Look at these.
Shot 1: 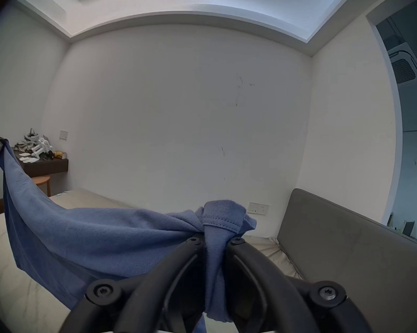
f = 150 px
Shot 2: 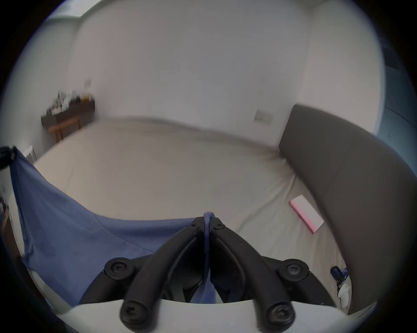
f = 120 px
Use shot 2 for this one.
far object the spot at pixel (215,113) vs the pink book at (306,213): the spot at pixel (215,113)
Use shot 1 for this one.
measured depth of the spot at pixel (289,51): 1.064 meters
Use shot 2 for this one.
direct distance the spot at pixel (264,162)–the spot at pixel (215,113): 0.608 meters
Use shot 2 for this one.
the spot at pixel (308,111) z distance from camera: 0.693 meters
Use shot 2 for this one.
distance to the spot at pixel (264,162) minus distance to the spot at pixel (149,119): -0.287 meters
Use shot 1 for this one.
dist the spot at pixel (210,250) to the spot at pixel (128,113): 1.371 meters
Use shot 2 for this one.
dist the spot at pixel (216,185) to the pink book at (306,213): 0.491 meters
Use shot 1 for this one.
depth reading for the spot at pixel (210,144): 1.155 meters
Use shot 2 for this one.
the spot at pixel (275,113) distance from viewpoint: 0.982 meters
